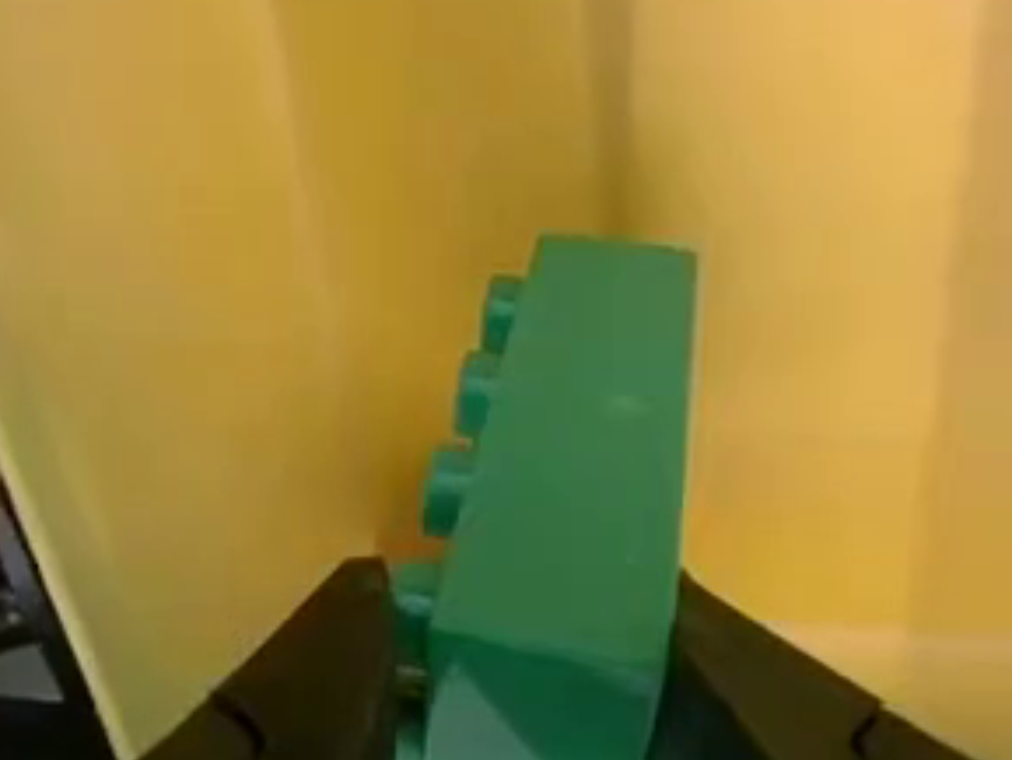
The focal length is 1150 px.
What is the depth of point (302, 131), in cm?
15.0
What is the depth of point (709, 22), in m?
0.131
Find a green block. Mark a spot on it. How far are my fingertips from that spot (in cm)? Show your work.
Where the fingertips would meet: pixel (517, 611), depth ≈ 10.9 cm
Green block: pixel (555, 502), depth ≈ 9.9 cm
Ahead = object depth - fingertip depth = 9.9 - 10.9 = -1.0 cm
Right of the fingertips ≈ 0.2 cm
Down from the fingertips ≈ -1.1 cm
Distance = sqrt(ahead^2 + right^2 + down^2) = sqrt((-1.0)^2 + 0.2^2 + (-1.1)^2) = 1.5 cm
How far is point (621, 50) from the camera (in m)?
0.135
